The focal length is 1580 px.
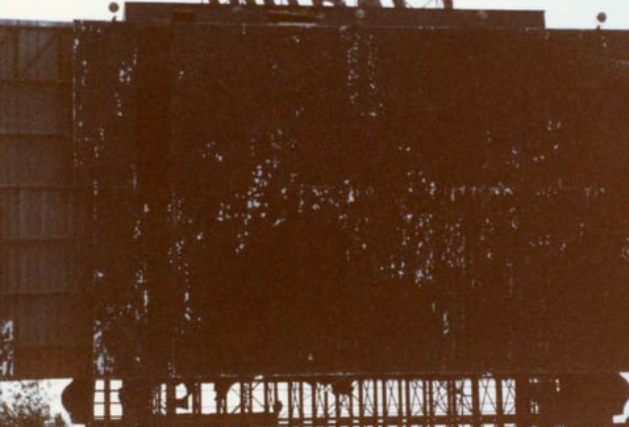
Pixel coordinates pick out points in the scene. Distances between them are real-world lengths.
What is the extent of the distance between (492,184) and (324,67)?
591 cm

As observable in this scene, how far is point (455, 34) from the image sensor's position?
4571 centimetres

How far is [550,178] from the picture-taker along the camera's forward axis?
45.7 m

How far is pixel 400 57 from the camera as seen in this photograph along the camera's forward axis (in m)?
45.5

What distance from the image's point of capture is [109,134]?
147ft

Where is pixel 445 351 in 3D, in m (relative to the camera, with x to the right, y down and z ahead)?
(3.79, 4.00, 45.50)

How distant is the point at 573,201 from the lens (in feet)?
150

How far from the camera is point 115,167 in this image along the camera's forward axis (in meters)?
44.7

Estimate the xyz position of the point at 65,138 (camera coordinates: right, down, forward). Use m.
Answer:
(-7.14, -2.15, 45.36)

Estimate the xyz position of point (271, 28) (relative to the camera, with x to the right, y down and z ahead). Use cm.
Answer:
(-122, -529, 4523)

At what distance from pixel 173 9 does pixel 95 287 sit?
29.4ft

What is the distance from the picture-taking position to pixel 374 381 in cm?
4718

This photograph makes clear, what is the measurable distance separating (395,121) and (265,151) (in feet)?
12.6

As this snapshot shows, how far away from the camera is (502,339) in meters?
45.6

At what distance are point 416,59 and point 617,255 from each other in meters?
8.19

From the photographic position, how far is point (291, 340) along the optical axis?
45.2 meters

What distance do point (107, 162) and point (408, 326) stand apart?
9.80 metres

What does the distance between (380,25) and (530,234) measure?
813 centimetres
